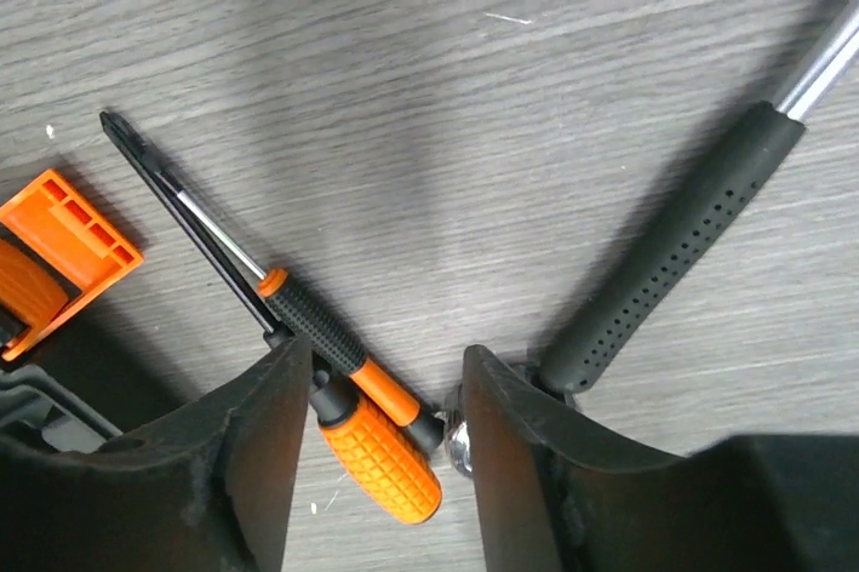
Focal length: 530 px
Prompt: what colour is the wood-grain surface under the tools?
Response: Grey

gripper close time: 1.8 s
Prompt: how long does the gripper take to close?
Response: The gripper takes 1.8 s to close.

Prompt: From fingertips to the black-handled hammer located at column 665, row 249, what's the distance (centimeters)?
Response: roughly 8.8 cm

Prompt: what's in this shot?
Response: Two screwdrivers, a tool with a dark perforated grip and metal shaft, and some plastic parts lie on a wood-grain surface, with gripper fingers at the bottom.

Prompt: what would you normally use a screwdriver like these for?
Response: Turning screws

